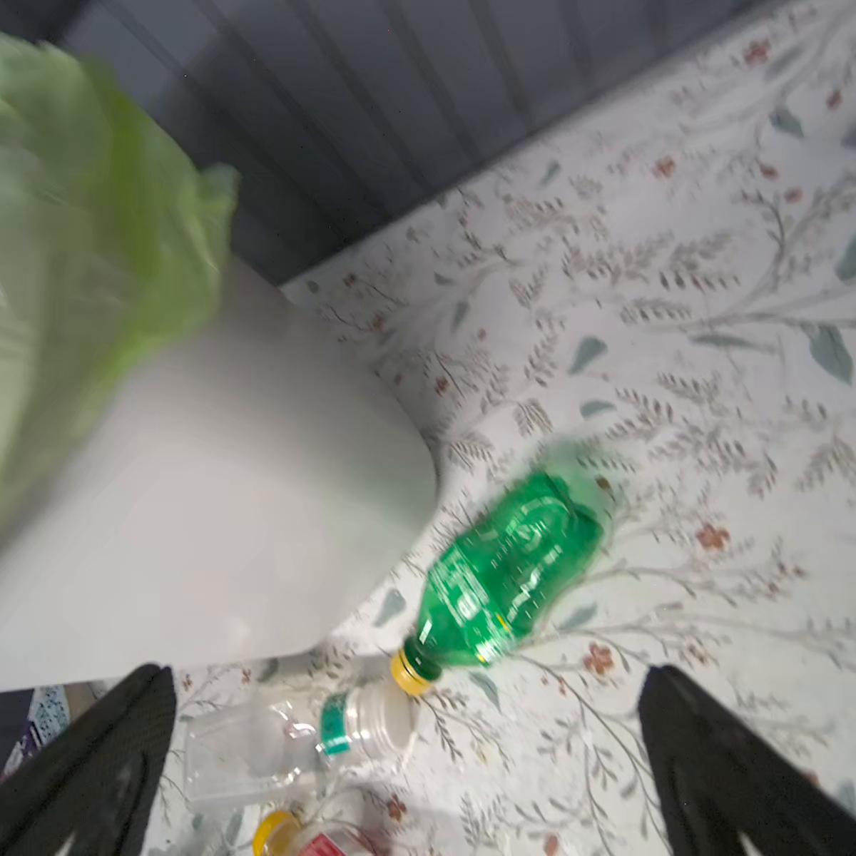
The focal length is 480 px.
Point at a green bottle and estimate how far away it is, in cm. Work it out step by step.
Position in the image: (512, 563)
Endpoints: (404, 689), (584, 480)
Size in the image = sqrt((584 - 404)**2 + (689 - 480)**2) = 276 px
True size ~ 17.1 cm
Depth = focal length * true size / size in the image = 480 * 17.1 / 276 = 29.7 cm
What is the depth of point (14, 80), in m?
0.145
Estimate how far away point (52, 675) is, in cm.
22.2
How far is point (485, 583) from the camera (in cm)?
28.3
